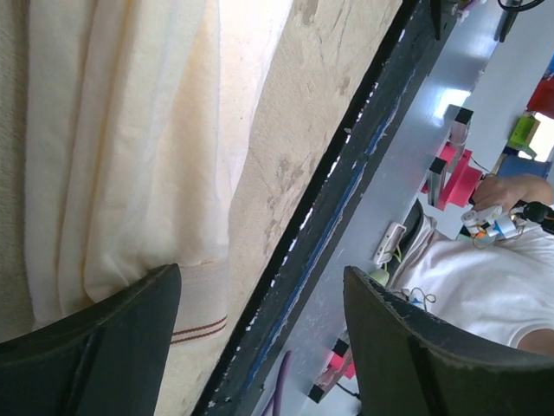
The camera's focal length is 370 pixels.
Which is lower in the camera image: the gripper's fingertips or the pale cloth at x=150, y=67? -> the gripper's fingertips
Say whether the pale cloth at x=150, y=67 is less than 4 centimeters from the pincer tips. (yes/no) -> no
